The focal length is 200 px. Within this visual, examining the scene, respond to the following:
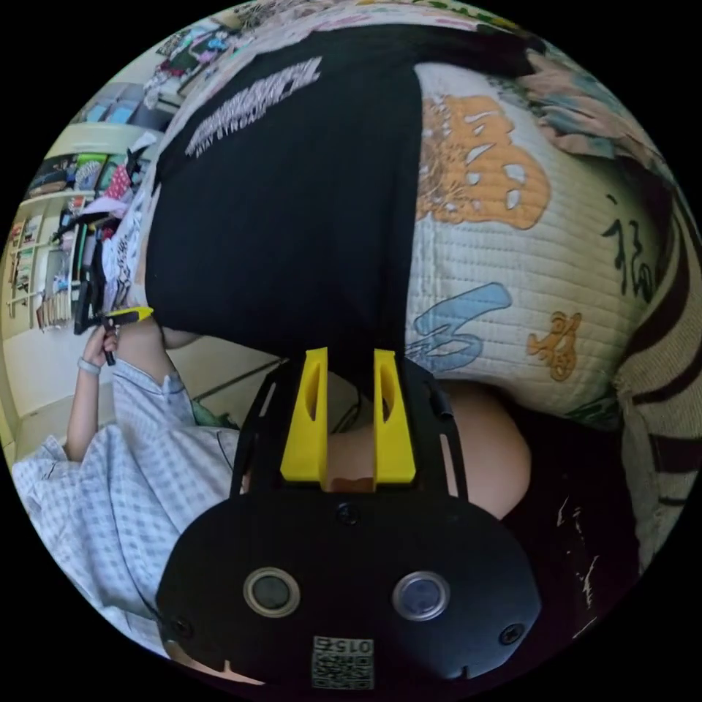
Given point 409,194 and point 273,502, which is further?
point 409,194

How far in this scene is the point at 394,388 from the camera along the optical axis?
0.290 ft

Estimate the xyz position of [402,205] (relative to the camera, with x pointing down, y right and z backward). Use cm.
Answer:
(-11.3, 3.8, -12.6)

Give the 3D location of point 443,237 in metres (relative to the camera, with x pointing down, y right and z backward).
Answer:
(-0.084, 0.065, -0.121)

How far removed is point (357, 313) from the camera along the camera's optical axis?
0.17 meters

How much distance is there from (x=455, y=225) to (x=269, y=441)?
16.7 cm

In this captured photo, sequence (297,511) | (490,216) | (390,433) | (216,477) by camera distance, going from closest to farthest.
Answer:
(297,511) < (390,433) < (490,216) < (216,477)

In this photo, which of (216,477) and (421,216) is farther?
(216,477)

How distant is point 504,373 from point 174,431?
15.11 inches

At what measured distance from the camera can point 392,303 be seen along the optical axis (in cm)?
14.9

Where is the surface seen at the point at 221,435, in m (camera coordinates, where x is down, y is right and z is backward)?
(0.107, -0.178, -0.237)

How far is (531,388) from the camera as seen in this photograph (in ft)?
0.39

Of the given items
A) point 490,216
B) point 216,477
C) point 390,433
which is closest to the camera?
point 390,433

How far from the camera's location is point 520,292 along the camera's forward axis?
0.11m

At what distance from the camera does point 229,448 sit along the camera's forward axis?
21.9 centimetres

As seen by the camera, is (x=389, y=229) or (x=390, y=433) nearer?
(x=390, y=433)

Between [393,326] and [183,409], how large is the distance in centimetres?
38.5

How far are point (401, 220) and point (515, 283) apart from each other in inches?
3.64

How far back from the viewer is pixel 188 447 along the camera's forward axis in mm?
197

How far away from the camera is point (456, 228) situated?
11.6 centimetres

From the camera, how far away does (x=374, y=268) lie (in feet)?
0.49

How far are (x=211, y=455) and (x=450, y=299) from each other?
0.29 meters

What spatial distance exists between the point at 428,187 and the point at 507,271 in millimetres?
85
